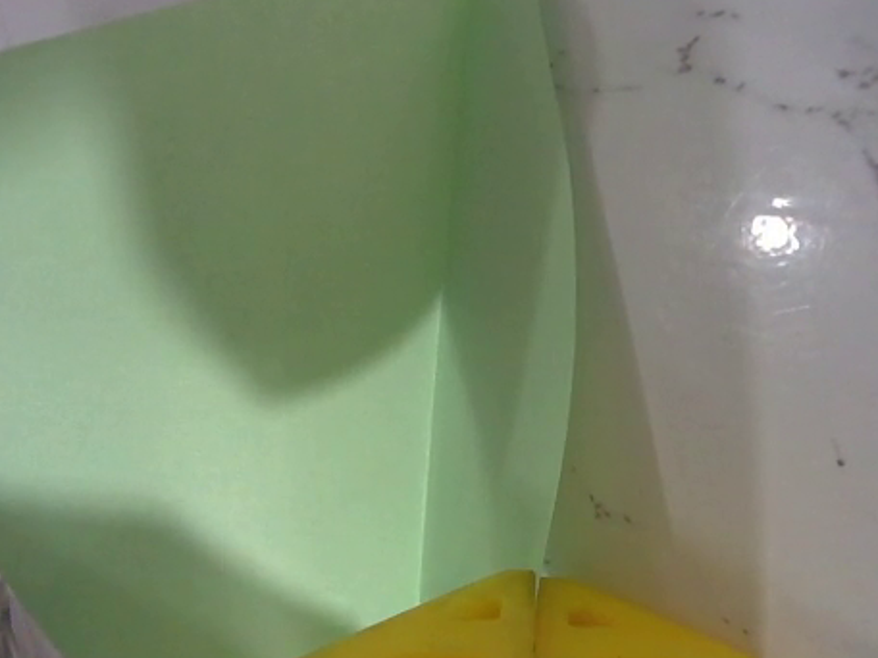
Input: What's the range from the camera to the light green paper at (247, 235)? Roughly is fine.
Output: 9 cm
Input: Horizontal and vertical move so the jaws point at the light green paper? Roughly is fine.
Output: 3 cm to the left / 4 cm up
